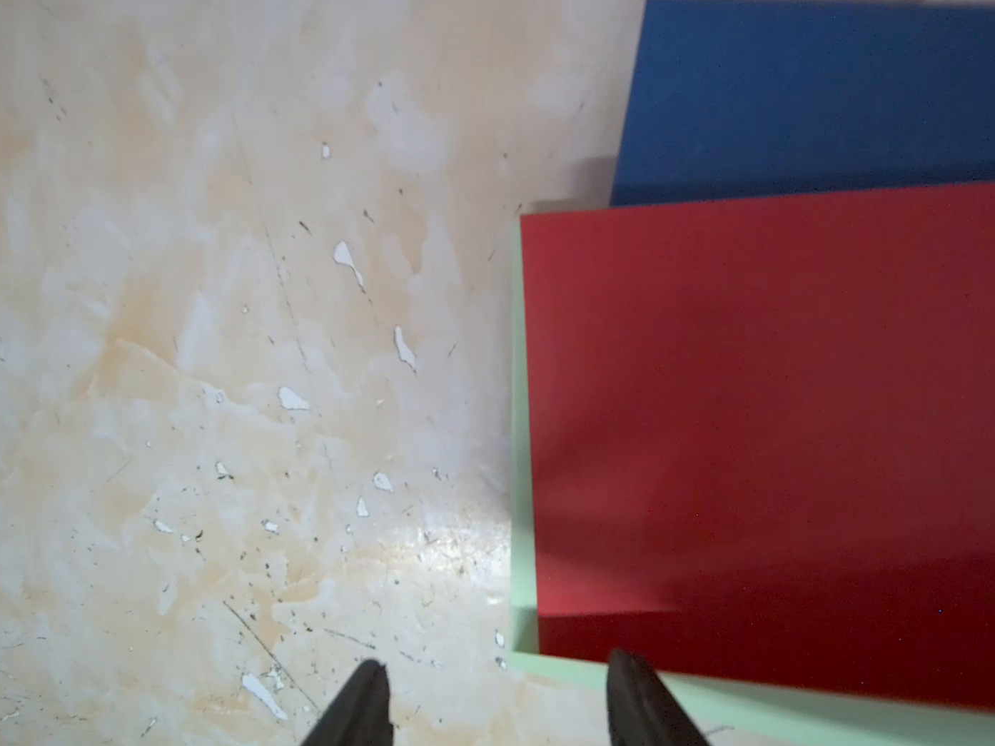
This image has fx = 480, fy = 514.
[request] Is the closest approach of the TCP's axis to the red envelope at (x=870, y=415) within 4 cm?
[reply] no
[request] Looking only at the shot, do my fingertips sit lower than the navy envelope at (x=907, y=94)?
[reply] yes
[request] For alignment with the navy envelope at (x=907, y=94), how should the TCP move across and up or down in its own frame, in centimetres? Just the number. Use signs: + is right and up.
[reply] [6.7, 9.6]
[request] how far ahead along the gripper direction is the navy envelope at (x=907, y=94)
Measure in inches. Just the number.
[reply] 1.2
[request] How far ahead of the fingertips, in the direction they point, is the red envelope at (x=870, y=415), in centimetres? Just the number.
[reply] 1.4
